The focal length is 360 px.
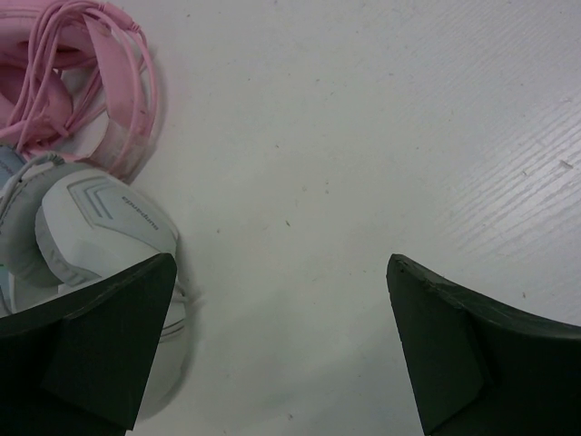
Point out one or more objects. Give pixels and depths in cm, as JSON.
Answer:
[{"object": "grey headphones", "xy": [92, 227], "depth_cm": 24.6}]

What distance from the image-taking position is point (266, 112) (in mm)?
293

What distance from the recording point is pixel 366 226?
24.3 centimetres

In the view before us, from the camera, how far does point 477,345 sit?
3.06 inches

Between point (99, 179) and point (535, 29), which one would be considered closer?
point (535, 29)

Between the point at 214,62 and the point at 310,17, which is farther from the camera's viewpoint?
the point at 214,62

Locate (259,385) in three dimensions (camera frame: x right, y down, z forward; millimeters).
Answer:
(-25, 123, 266)

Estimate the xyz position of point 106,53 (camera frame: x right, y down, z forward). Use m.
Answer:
(-0.167, -0.152, 0.314)

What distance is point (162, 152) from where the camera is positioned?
0.341m

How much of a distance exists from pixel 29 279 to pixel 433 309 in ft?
1.093

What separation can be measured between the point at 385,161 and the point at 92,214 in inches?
8.27

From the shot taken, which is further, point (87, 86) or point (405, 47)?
point (87, 86)

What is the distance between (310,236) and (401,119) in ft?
0.338

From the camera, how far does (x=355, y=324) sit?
0.239 m

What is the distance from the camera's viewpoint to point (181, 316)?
0.887ft

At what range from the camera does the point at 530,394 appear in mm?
63

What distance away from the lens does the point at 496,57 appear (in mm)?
219

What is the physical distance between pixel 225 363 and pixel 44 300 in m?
0.187
